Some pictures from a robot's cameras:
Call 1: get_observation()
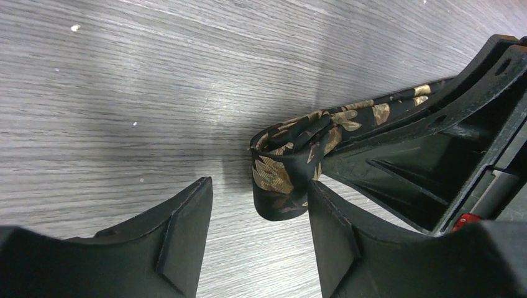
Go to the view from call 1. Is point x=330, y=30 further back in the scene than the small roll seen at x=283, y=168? Yes.
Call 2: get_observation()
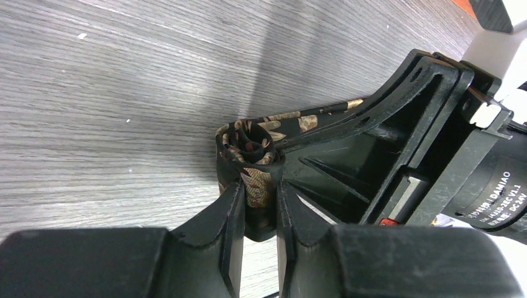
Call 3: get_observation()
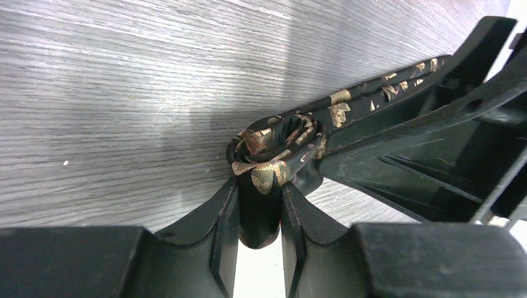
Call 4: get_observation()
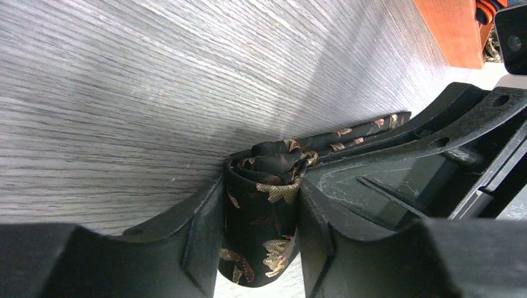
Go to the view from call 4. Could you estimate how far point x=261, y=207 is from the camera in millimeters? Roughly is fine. About 121 millimetres.
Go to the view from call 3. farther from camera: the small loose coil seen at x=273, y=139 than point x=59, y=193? Yes.
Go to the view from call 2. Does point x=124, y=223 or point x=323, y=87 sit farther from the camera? Point x=323, y=87.
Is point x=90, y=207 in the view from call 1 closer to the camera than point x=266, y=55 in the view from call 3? Yes.
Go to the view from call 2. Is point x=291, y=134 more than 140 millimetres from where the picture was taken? Yes.
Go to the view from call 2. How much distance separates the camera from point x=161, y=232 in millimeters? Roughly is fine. About 40 millimetres.
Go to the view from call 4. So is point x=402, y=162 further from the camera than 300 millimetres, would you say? No.
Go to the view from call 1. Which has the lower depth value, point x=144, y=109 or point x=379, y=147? Point x=144, y=109.
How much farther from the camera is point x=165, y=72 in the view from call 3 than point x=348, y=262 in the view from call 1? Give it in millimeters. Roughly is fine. 49 millimetres.
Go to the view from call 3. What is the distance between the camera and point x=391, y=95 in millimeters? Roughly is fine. About 263 millimetres.
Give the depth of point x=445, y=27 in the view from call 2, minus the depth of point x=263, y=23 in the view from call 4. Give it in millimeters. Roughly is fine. 198 millimetres.
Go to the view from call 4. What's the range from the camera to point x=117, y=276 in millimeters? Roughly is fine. About 47 millimetres.
